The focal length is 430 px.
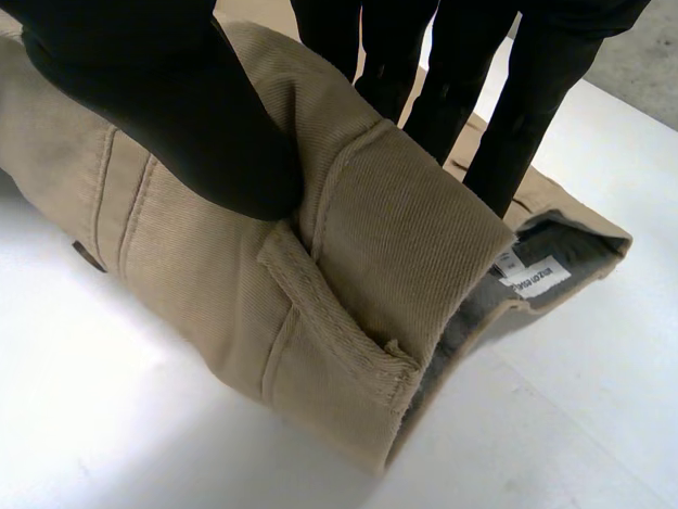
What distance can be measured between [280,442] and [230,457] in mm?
18

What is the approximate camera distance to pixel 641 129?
1.673 feet

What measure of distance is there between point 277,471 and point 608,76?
664mm

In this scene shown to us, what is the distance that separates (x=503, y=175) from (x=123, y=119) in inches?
4.05

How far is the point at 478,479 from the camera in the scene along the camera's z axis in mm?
164

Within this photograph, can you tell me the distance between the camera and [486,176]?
0.424 ft

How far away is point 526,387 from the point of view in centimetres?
19.9

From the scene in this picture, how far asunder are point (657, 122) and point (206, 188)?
668 millimetres

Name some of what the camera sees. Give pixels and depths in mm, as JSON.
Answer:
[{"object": "turned-over waistband", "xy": [404, 232], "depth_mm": 92}]

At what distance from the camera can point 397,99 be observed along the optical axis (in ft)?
0.45

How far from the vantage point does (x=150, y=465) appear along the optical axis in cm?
13.6

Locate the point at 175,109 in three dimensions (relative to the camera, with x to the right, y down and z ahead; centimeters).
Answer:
(-2.6, -2.3, 6.8)

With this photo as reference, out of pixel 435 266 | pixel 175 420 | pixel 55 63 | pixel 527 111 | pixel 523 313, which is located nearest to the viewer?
pixel 55 63

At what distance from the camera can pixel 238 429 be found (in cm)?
15.1

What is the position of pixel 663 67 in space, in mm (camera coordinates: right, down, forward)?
(412, -237, 539)

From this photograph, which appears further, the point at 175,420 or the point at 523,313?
the point at 523,313

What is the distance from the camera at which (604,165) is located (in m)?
0.40

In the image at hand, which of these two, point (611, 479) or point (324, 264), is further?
point (611, 479)
